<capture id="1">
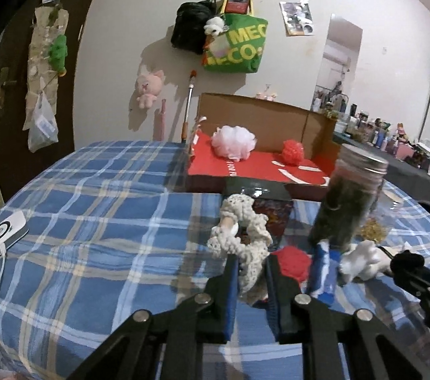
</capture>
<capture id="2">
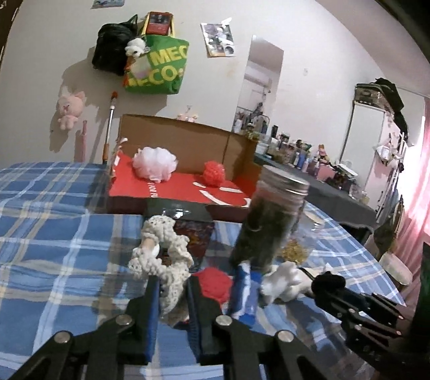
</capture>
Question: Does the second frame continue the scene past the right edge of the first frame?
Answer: yes

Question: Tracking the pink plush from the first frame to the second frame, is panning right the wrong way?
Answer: yes

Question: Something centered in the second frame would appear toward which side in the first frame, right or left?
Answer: right

